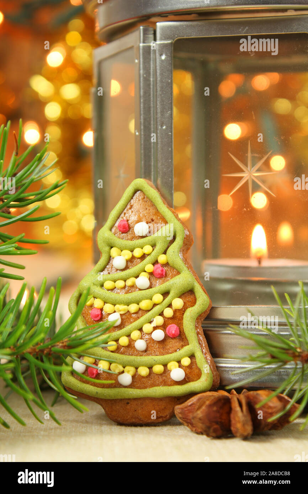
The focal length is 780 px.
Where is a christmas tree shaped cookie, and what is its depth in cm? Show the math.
Pixel: (143, 315)
Edges: (143, 422), (145, 181)
Span in the image = sqrt((145 - 143)**2 + (422 - 181)**2) = 241 px
Actual span ~ 7.4 cm
Distance from the camera = focal length * actual span / span in the image = 780 * 7.4 / 241 = 24.0 cm
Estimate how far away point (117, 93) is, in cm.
26.8
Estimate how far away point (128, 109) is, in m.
0.262
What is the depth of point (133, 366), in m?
0.235
